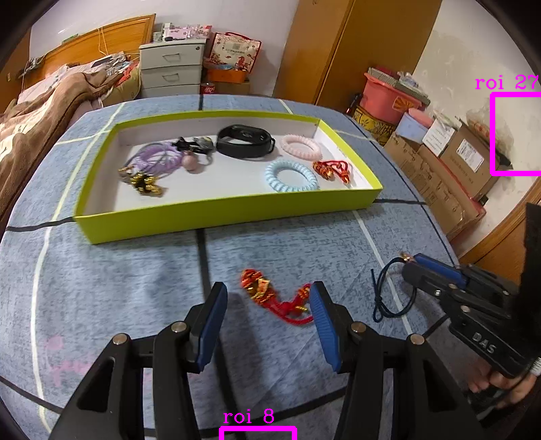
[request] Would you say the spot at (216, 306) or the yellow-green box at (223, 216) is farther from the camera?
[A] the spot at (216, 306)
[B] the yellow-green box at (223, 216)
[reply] B
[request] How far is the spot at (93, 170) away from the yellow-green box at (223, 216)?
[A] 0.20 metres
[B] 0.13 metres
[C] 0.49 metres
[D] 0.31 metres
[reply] B
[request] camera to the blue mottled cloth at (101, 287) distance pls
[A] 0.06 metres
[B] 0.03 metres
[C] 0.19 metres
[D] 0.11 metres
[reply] D
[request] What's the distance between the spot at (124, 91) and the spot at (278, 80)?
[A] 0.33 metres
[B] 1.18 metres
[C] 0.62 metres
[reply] B
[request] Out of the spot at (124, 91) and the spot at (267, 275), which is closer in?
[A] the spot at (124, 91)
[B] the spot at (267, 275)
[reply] B
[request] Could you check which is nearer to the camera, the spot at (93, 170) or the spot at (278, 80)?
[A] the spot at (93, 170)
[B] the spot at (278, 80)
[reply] A
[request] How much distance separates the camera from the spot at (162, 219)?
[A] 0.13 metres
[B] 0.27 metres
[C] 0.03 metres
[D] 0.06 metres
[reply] A
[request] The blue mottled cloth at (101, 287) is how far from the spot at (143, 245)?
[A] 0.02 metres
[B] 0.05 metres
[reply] B
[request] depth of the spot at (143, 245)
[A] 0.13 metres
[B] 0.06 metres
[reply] A
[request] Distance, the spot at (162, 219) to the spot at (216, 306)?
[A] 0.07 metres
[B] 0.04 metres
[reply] A
